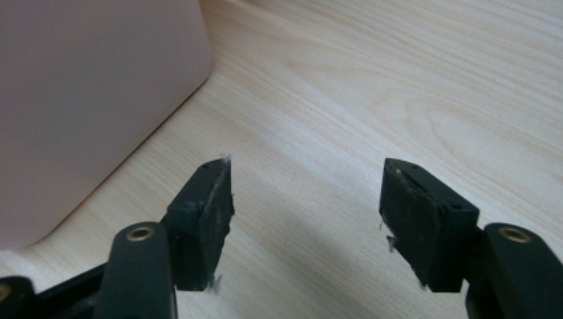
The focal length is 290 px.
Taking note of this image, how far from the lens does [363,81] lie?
0.17m

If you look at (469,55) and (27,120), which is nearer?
(27,120)

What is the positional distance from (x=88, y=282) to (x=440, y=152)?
0.518ft

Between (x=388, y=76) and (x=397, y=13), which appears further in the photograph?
(x=397, y=13)

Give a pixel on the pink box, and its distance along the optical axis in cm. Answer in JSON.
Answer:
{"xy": [85, 100], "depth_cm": 11.6}

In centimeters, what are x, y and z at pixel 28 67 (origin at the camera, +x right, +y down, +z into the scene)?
(-8.2, -3.0, 9.3)

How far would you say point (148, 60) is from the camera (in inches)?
5.12

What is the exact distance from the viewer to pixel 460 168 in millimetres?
148

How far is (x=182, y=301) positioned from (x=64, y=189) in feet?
0.24

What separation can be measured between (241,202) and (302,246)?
0.04 meters

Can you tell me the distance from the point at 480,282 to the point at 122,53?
0.14 meters

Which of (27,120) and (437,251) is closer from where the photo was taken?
(437,251)

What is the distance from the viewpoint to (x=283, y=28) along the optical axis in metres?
0.19

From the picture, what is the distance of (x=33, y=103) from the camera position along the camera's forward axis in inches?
3.95

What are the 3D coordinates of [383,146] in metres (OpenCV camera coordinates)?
(0.055, -0.007, 0.155)

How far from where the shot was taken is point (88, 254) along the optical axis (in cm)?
13.4

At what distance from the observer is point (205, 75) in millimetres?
169

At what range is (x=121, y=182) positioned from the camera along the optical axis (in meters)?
0.15
